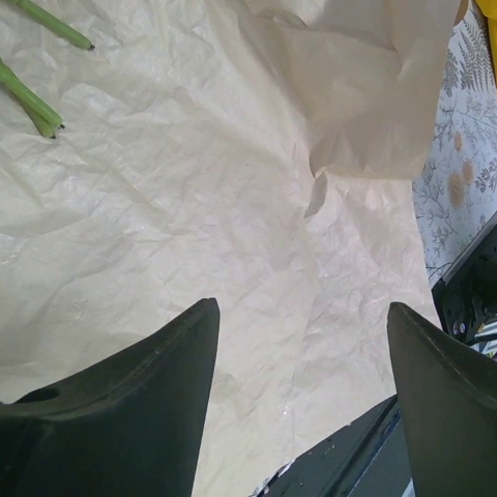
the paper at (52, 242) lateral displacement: 0.11 metres left
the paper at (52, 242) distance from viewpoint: 0.18 metres
